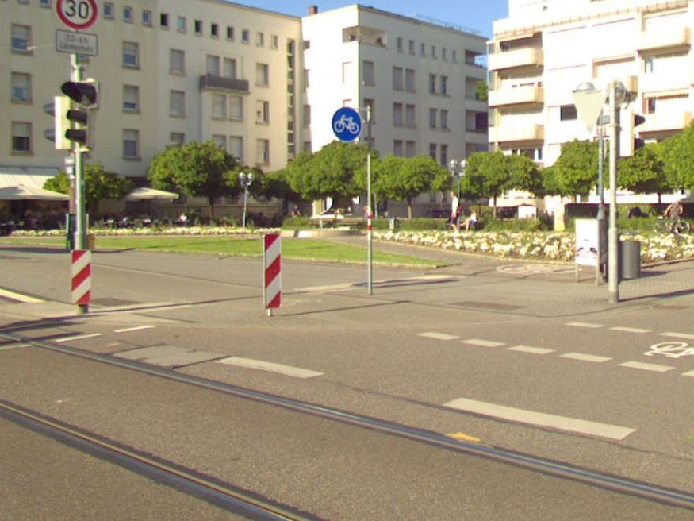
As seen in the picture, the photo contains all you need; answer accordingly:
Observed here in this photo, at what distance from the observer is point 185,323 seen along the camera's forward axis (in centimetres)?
1113

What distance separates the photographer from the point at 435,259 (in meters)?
22.7

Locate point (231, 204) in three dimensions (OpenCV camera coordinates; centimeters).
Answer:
(-967, -472, 6897)

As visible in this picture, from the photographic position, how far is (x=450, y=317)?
1112 cm

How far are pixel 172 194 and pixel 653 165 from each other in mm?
40742

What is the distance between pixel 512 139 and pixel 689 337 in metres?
51.4

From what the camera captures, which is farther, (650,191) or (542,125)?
(542,125)

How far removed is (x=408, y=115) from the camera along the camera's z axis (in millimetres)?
72563

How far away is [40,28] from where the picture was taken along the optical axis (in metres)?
57.5

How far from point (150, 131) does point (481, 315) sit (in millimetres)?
55740

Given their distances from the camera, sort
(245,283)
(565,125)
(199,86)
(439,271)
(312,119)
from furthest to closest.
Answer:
(312,119) > (199,86) > (565,125) > (439,271) > (245,283)

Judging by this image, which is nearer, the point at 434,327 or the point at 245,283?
the point at 434,327

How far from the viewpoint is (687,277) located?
16.6 m

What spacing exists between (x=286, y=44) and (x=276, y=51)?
1486 millimetres

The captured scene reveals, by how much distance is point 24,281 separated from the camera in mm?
16959

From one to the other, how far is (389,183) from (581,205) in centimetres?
1812

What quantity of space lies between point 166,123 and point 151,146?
2316mm

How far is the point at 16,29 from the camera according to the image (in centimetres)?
5651

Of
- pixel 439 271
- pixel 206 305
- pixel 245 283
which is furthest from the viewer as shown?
pixel 439 271

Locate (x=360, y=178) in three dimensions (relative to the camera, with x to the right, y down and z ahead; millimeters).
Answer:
(915, -4953, 48936)

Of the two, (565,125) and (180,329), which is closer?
(180,329)

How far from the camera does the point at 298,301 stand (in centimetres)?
1368

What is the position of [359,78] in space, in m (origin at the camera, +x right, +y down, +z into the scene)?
(1.19, -15.29, 67.84)
